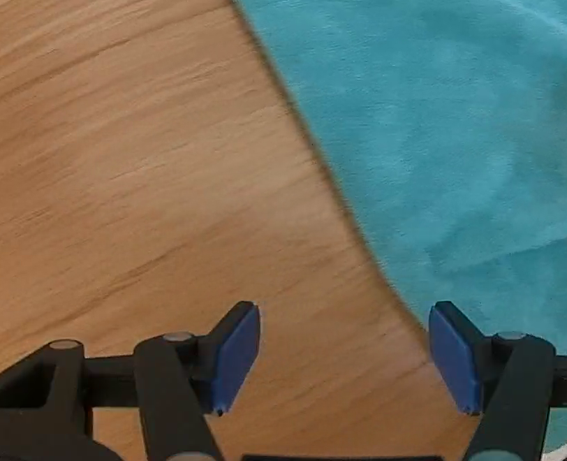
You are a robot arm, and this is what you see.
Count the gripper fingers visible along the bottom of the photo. Two gripper fingers.
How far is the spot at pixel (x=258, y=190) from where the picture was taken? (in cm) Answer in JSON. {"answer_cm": 18.6}
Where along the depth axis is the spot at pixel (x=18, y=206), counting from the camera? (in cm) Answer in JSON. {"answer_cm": 16.9}
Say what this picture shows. A black gripper with blue pads on its fingers is over a wooden surface partly covered by a teal cloth.
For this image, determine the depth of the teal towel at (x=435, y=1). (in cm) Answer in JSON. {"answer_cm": 18.7}
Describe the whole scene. A light brown wooden surface with visible grain fills the left and middle of the view, and a teal cloth with a few soft creases covers the right side. At the bottom, two black gripper fingers with blue inner pads are spread apart with nothing held between them.
